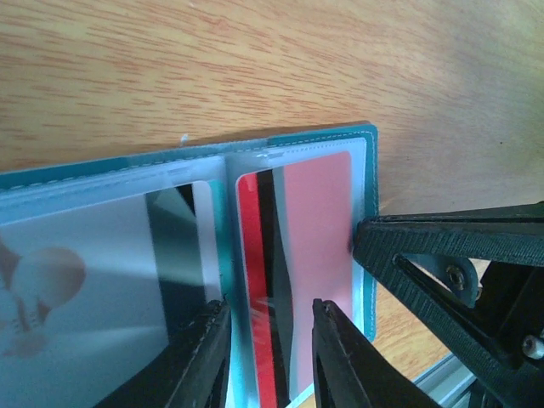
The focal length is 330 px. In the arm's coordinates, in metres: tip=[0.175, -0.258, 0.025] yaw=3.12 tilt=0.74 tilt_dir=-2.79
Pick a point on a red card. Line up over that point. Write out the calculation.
Red card: pixel (314, 247)
Where the gripper would land: (254, 307)
Offset right in the picture ≈ 0.027 m
Offset up in the picture ≈ 0.014 m
Picture right, in the arm's axes = (cos(yaw), sin(yaw)) = (cos(3.12), sin(3.12)) = (-1.000, 0.022)
Picture up, in the arm's axes = (-sin(yaw), cos(yaw)) = (-0.022, -1.000)
Move = offset right * picture right + offset up * picture up = 0.027 * (-1.000, 0.022) + 0.014 * (-0.022, -1.000) = (-0.027, -0.013) m
Target = tip + move = (0.175, -0.258) + (-0.027, -0.013) = (0.148, -0.271) m
Length of the move = sqrt((-0.027)^2 + (-0.013)^2) = 0.030 m
Lined up before the move (within 0.02 m)? 0.030 >= 0.02, so no
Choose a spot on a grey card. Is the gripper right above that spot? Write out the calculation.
Grey card: pixel (93, 273)
Where the gripper would land: (254, 307)
Offset right in the picture ≈ -0.041 m
Offset up in the picture ≈ 0.021 m
Picture right, in the arm's axes = (cos(yaw), sin(yaw)) = (cos(3.12), sin(3.12)) = (-1.000, 0.022)
Picture up, in the arm's axes = (-sin(yaw), cos(yaw)) = (-0.022, -1.000)
Move = offset right * picture right + offset up * picture up = -0.041 * (-1.000, 0.022) + 0.021 * (-0.022, -1.000) = (0.041, -0.022) m
Target = tip + move = (0.175, -0.258) + (0.041, -0.022) = (0.216, -0.280) m
Length of the move = sqrt(0.041^2 + (-0.022)^2) = 0.047 m
Lined up (within 0.02 m)? 0.047 >= 0.02, so no
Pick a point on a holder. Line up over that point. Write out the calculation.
Holder: pixel (323, 140)
Where the gripper would land: (254, 307)
Offset right in the picture ≈ 0.036 m
Offset up in the picture ≈ 0.050 m
Picture right, in the arm's axes = (cos(yaw), sin(yaw)) = (cos(3.12), sin(3.12)) = (-1.000, 0.022)
Picture up, in the arm's axes = (-sin(yaw), cos(yaw)) = (-0.022, -1.000)
Move = offset right * picture right + offset up * picture up = 0.036 * (-1.000, 0.022) + 0.050 * (-0.022, -1.000) = (-0.037, -0.049) m
Target = tip + move = (0.175, -0.258) + (-0.037, -0.049) = (0.138, -0.307) m
Length of the move = sqrt((-0.037)^2 + (-0.049)^2) = 0.061 m
Lined up before the move (within 0.02 m)? 0.061 >= 0.02, so no
